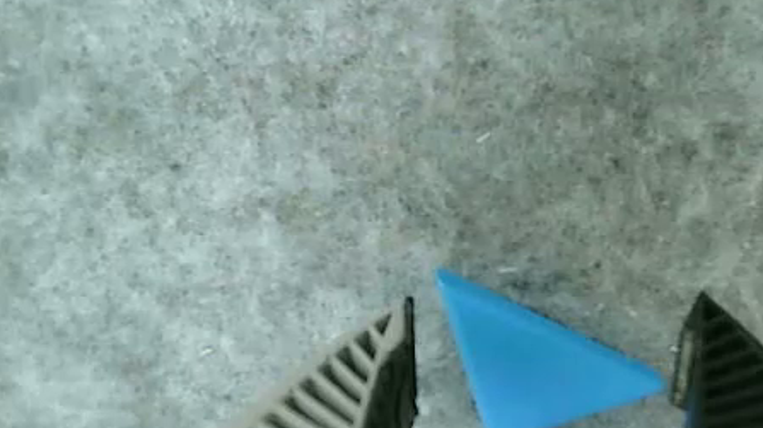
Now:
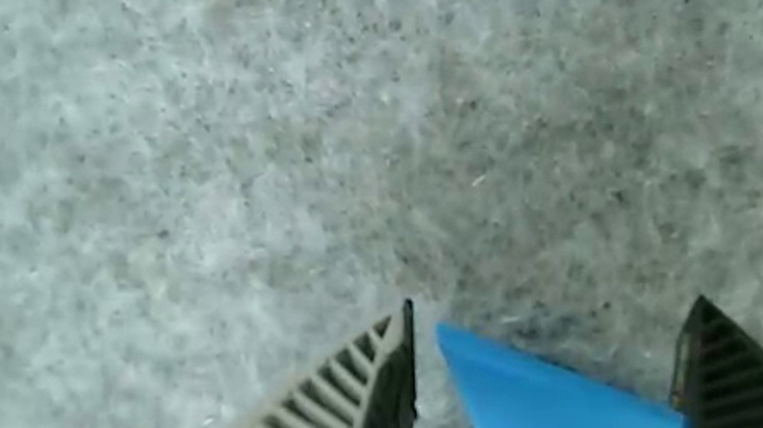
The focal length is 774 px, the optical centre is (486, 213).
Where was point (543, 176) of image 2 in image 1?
[546, 138]
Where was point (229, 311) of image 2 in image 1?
[236, 245]
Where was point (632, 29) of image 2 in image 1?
[639, 5]
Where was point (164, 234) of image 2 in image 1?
[176, 167]
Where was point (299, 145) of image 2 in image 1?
[314, 91]
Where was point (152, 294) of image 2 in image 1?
[161, 224]
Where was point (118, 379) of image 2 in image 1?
[122, 304]
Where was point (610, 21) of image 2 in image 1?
out of view
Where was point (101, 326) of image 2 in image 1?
[108, 252]
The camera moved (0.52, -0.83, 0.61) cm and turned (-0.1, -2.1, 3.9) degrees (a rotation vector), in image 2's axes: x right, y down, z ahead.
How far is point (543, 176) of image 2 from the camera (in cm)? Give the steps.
In image 1: (546, 138)
Lens distortion: small
With the camera's turn undone = (546, 138) rotated by (0.1, 2.1, -3.9) degrees = (569, 131)
Shift in y = 131 - 176 = -45 px
Pixels from centre = 131 - 213 = -82 px
Depth = (focal length * move down - pixels from centre * move ahead) / shift = (774 * (-0.83) - (-82) * 0.61) / (-45) = (-642.42 - (-50.02)) / (-45) = -592.4 / (-45) = 13.2 cm
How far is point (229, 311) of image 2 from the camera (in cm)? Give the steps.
In image 1: (236, 245)
Lens distortion: small
With the camera's turn undone = (236, 245) rotated by (0.1, 2.1, -3.9) degrees = (270, 259)
Shift in y = 259 - 311 = -52 px
Pixels from centre = 259 - 213 = 46 px
Depth = (focal length * move down - pixels from centre * move ahead) / shift = (774 * (-0.83) - 46 * 0.61) / (-52) = (-642.42 - 28.06) / (-52) = -670.48 / (-52) = 12.9 cm
